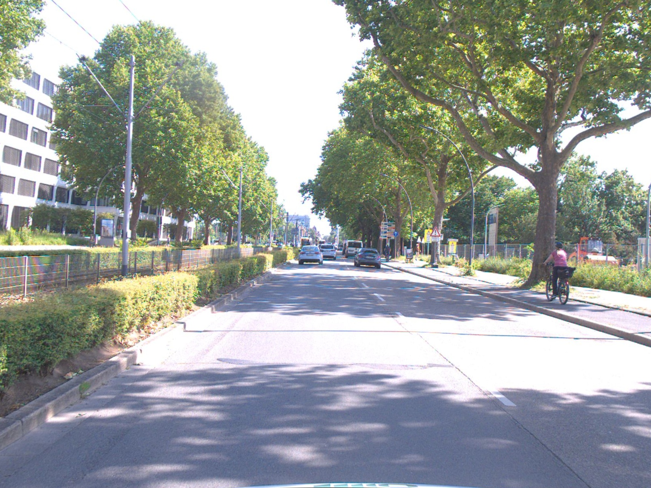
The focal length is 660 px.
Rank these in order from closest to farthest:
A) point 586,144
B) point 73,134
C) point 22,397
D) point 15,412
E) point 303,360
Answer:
point 15,412
point 22,397
point 303,360
point 586,144
point 73,134

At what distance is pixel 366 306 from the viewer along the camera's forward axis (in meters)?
17.1

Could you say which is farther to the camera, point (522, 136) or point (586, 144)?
point (522, 136)

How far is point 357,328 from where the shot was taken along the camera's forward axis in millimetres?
12626

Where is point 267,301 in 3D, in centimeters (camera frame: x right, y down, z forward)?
(-156, 150, 1787)

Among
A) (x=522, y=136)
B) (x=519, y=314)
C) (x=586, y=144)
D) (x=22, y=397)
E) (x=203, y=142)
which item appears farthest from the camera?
(x=203, y=142)

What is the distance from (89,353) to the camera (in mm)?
7505

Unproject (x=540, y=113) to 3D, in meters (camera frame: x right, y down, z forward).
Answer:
(9.35, -5.42, 28.40)

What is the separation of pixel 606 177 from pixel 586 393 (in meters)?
77.5

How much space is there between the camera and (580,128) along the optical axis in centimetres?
2498

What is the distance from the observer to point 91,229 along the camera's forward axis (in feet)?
252

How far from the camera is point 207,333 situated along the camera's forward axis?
11526 millimetres

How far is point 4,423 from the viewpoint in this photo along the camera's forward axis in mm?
5223

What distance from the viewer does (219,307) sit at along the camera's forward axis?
1534 centimetres

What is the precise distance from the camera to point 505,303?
20982 mm

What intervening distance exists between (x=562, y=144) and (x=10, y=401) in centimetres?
2839

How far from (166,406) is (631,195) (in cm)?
7904

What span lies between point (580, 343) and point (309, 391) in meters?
7.09

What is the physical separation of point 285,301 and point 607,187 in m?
67.9

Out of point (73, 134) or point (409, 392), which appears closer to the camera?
point (409, 392)

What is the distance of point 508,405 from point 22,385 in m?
4.63

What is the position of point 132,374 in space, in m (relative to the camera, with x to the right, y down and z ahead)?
(-2.32, 1.49, 7.93)

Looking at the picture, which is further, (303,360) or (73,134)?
(73,134)
